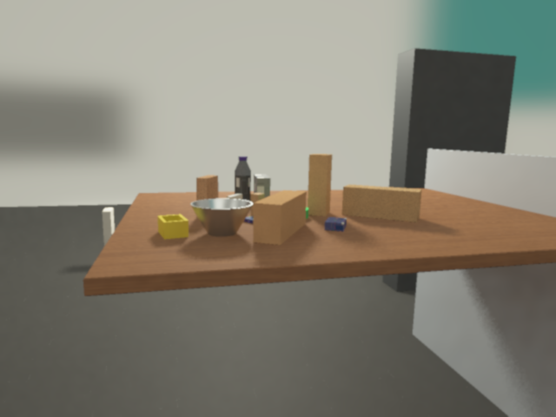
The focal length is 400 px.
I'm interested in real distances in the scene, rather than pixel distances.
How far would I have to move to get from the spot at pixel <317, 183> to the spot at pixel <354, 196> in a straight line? 4.5 in.
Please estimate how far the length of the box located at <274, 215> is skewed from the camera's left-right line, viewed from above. 72 deg.
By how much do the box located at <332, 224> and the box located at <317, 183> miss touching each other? 4.3 in.
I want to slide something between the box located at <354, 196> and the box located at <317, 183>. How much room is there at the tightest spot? 1.5 in.
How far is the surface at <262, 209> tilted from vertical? 0 deg.
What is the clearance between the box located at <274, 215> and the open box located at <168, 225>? 5.8 in.
